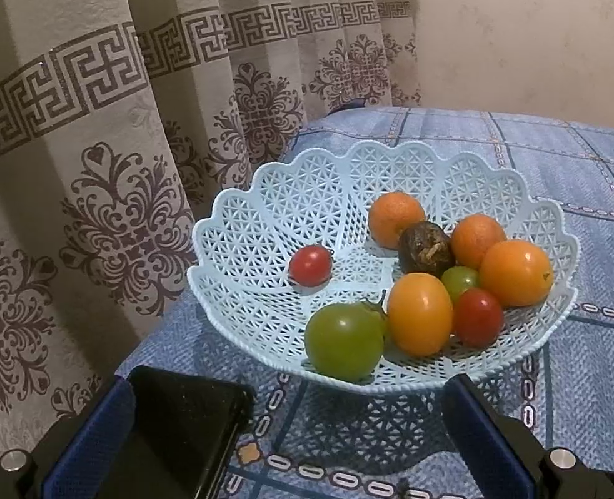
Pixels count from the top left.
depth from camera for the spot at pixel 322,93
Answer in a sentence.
Measured from the camera, the spot at pixel 322,93 is 62.7cm away.
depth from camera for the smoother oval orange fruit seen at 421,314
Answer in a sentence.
Measured from the camera, the smoother oval orange fruit seen at 421,314 is 17.6cm away.
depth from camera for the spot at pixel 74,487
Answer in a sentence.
Measured from the camera, the spot at pixel 74,487 is 6.2cm away.
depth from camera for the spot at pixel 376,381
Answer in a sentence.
Measured from the camera, the spot at pixel 376,381 is 16.6cm away.
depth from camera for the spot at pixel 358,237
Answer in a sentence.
Measured from the camera, the spot at pixel 358,237 is 28.0cm away.
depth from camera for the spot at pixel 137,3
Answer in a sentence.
Measured from the camera, the spot at pixel 137,3 is 26.2cm away.
